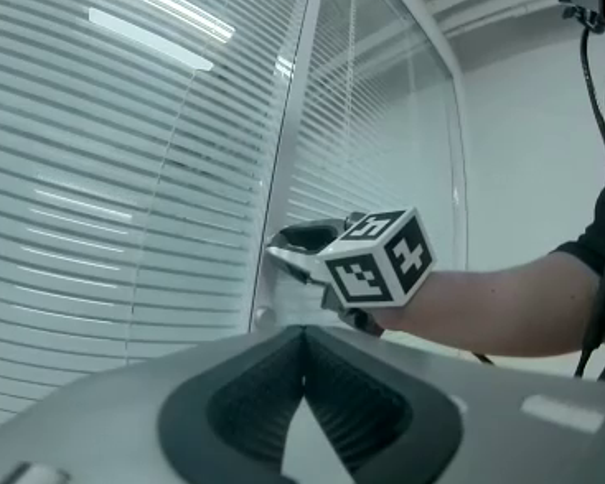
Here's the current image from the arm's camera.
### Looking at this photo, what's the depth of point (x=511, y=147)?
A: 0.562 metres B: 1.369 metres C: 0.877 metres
C

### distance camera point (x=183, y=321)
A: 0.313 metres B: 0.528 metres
A

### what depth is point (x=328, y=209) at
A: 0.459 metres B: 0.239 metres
A

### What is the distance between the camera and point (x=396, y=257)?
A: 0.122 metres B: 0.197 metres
B

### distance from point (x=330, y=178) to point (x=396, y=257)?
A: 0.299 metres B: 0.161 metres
A

